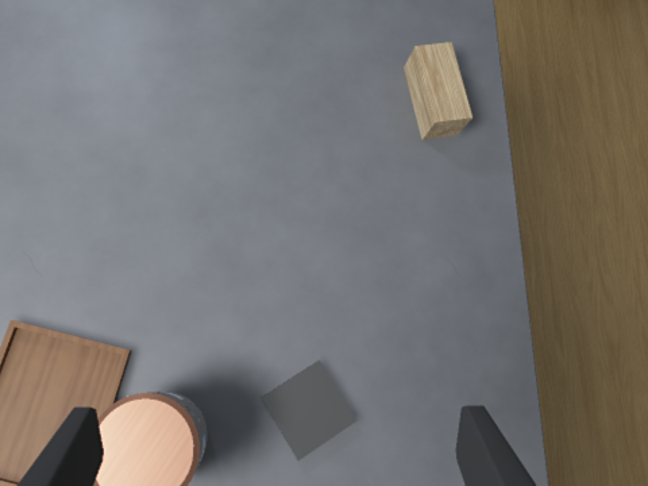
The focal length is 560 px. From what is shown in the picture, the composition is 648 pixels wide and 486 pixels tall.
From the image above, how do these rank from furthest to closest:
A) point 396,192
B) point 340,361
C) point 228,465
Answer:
point 396,192, point 340,361, point 228,465

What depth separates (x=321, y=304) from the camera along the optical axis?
514 mm

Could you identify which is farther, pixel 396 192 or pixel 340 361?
pixel 396 192

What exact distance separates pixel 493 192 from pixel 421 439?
0.811 ft

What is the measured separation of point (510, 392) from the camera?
0.521 meters

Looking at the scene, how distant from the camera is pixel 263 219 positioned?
1.725ft

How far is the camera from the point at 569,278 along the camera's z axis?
1.475 metres

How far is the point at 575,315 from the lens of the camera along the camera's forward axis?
4.766 feet

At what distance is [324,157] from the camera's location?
1.807 feet

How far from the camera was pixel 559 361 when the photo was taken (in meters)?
1.416

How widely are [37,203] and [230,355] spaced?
0.740 ft

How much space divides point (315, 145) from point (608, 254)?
1216 millimetres

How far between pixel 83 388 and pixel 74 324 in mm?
55

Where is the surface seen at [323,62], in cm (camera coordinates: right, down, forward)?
(-0.1, -18.5, 57.7)

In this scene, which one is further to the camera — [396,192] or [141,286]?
[396,192]

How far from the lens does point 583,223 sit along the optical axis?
1.521m

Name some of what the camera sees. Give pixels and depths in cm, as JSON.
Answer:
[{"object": "block", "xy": [438, 91], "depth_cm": 54.3}, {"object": "can", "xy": [151, 440], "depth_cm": 36.2}, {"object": "tray", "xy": [35, 398], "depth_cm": 45.3}, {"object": "tile", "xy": [308, 409], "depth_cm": 48.2}]

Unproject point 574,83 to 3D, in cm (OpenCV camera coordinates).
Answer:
(69.9, -44.9, 162.7)
